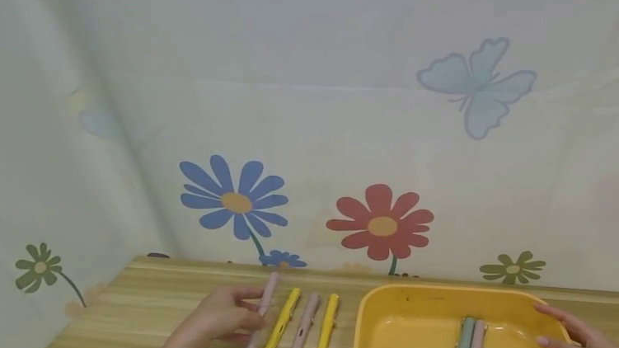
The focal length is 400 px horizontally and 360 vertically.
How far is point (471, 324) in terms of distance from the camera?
492 millimetres

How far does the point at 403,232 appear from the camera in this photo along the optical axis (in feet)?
1.851

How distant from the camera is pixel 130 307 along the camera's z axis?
58.8 centimetres

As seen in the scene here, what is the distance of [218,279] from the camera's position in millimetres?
636

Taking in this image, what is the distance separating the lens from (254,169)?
0.544 m

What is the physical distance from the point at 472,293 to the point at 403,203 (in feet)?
0.532

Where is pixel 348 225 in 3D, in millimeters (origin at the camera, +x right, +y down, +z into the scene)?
(56, 82, 575)

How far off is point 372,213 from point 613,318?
1.228ft

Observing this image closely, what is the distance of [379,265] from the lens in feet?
2.002

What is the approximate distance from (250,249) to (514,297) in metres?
0.398

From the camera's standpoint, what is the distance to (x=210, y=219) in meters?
0.619

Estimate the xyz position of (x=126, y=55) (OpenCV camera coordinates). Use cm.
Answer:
(-20.1, -14.4, 50.7)

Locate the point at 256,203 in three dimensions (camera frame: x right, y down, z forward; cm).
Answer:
(-7.2, 4.7, 58.1)

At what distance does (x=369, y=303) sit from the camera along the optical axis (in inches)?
19.99

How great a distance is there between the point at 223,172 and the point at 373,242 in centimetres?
23.5

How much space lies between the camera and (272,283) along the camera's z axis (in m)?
0.547

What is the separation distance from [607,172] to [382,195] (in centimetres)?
27.6
